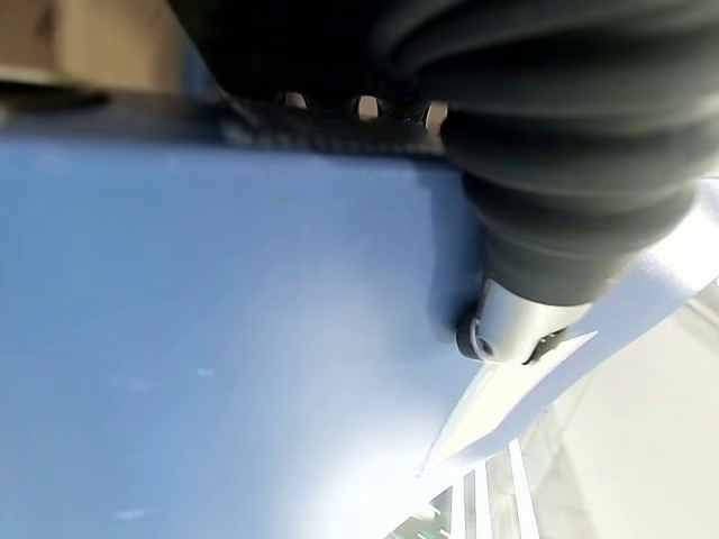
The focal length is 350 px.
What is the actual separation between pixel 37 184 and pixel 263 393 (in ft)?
0.201

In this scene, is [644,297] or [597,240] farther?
[644,297]

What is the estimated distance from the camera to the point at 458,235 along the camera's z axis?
0.272 feet

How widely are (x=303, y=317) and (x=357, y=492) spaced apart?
0.130 meters

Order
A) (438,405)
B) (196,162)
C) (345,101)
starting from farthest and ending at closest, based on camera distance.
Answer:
(438,405) → (345,101) → (196,162)

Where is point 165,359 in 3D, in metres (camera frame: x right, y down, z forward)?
(-0.042, 0.015, 0.073)

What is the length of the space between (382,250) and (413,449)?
0.126m

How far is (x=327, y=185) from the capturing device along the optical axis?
67mm

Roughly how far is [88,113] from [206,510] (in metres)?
0.124

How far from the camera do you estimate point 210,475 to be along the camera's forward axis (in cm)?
10.6

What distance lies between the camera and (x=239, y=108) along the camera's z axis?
0.262ft

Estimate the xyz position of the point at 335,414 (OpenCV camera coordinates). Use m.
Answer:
(-0.010, 0.040, 0.111)

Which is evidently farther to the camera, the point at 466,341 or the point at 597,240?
the point at 466,341

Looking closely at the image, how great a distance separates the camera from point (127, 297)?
64mm

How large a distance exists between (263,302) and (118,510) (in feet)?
0.275

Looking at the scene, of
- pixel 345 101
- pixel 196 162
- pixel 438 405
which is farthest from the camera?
pixel 438 405

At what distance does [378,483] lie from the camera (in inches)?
6.83

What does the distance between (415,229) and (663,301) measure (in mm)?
169

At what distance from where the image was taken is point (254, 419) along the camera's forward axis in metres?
0.095

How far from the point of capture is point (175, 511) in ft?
0.375

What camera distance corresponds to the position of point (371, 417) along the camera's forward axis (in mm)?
124

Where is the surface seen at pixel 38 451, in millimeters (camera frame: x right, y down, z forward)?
(-71, 35, 76)

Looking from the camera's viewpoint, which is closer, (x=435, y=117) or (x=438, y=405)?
(x=435, y=117)
